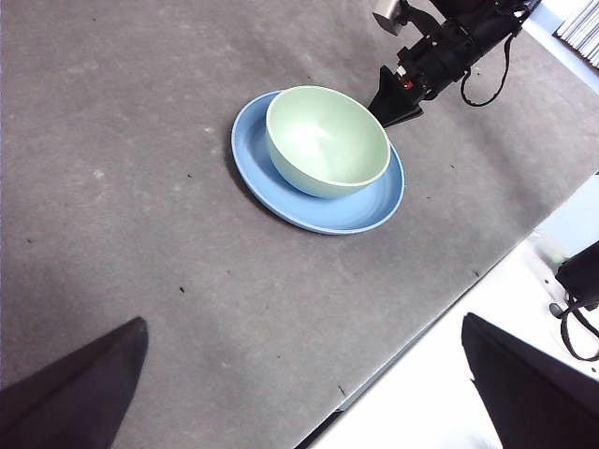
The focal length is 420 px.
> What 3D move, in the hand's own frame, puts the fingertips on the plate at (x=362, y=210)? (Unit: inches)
2.4 in right, 3.0 in down, 13.2 in forward.
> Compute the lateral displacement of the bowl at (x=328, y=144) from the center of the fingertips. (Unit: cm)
2.4 cm right.
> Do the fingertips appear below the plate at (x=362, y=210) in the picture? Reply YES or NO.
YES.
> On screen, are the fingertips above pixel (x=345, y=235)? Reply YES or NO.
NO.
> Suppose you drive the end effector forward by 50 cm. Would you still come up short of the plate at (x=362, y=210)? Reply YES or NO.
NO.
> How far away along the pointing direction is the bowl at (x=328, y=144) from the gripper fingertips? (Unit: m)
~0.401 m.
